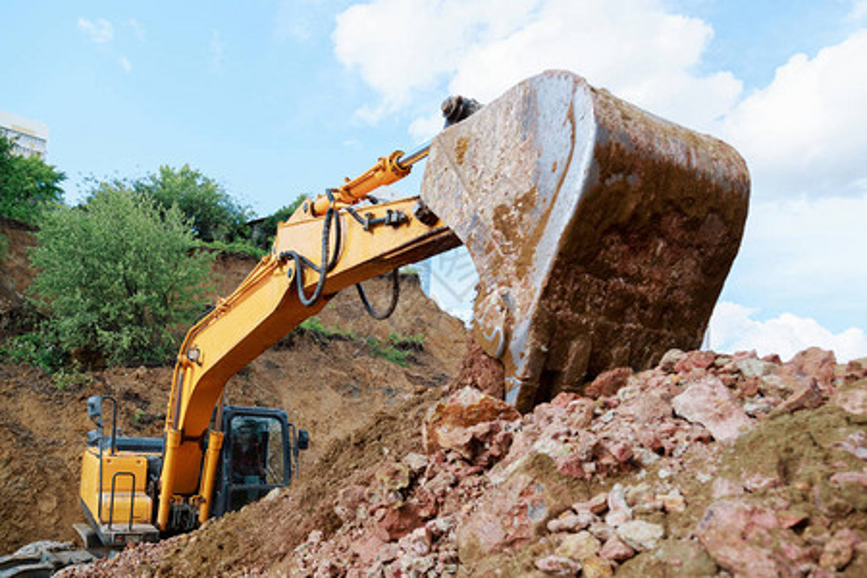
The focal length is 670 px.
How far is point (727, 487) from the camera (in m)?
2.109
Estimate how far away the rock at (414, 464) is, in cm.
321.5
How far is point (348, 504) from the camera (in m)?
3.367
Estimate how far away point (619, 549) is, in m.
1.980
